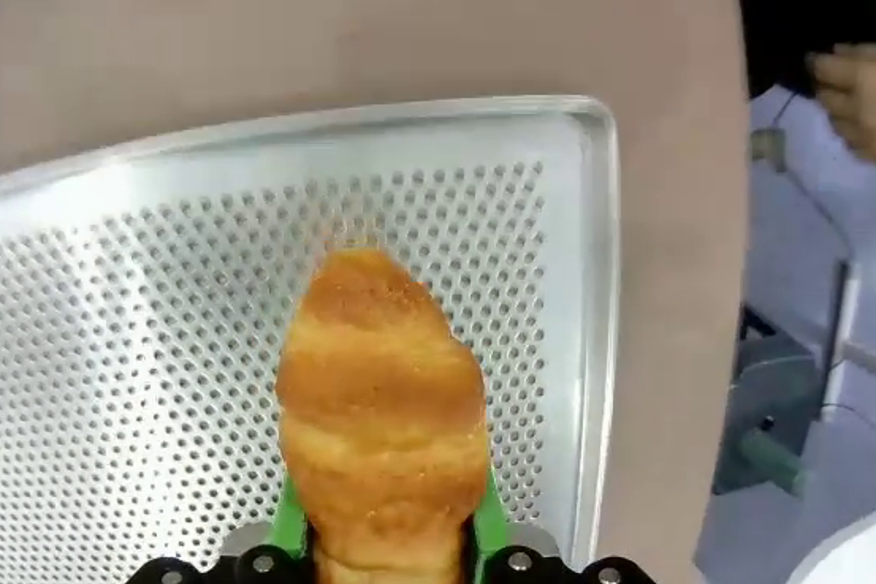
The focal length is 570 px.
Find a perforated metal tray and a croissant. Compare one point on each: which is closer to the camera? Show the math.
Perforated metal tray: pixel (84, 310), depth ≈ 21.7 cm
Croissant: pixel (382, 423), depth ≈ 10.8 cm
Compare the depths: 10.8 < 21.7
Closer: croissant
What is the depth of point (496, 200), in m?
0.222
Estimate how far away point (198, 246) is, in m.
0.214
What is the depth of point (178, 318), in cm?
22.2
